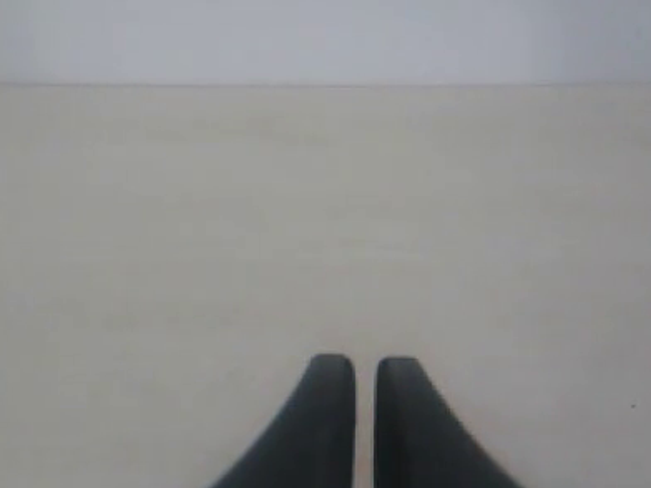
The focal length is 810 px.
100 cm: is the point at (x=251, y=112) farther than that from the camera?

Nope

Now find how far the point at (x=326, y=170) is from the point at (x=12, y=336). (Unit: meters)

0.224 m

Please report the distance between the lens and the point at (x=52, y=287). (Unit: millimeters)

453 mm

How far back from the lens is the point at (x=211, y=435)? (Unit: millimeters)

363 mm

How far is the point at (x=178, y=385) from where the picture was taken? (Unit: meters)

0.389 m

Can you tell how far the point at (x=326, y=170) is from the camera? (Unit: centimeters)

55.2 cm

